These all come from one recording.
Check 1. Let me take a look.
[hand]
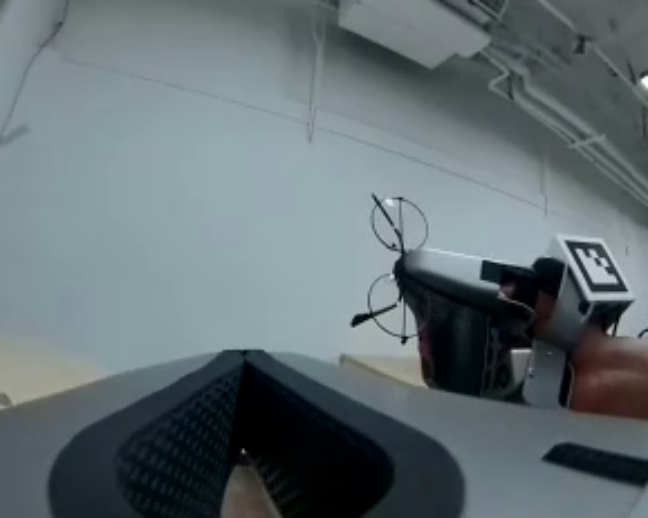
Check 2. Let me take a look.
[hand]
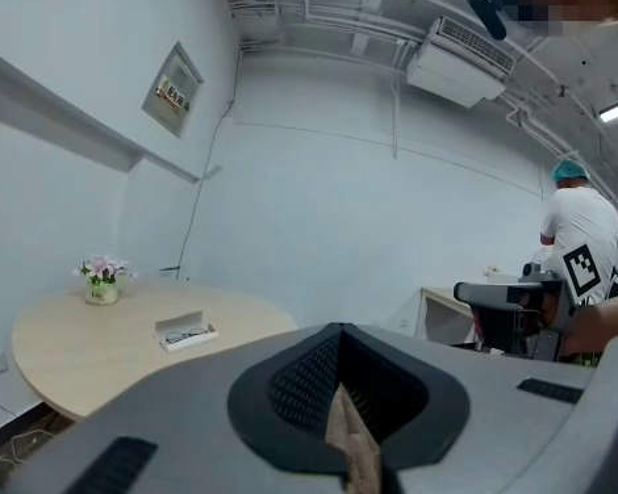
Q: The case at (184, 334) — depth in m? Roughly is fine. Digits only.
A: 0.5
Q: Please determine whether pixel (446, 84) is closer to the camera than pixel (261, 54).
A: Yes.
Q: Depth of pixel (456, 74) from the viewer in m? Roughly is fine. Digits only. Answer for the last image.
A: 1.2
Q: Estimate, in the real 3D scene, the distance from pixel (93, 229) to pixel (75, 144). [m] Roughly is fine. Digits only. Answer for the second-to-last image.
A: 0.5
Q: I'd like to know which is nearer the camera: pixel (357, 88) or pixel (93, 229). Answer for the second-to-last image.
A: pixel (93, 229)
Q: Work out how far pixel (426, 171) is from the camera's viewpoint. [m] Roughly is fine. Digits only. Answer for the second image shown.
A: 1.7
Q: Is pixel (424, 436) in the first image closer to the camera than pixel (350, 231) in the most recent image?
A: Yes.
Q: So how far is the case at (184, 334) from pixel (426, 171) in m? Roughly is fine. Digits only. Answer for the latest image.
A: 2.2
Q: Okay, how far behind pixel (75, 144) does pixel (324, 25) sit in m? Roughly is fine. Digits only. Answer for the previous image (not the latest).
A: 0.7
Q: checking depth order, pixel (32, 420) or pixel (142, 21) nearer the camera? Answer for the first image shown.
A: pixel (32, 420)
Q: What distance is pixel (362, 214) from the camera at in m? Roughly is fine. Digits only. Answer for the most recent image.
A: 1.8
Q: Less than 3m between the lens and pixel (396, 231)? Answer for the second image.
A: Yes.
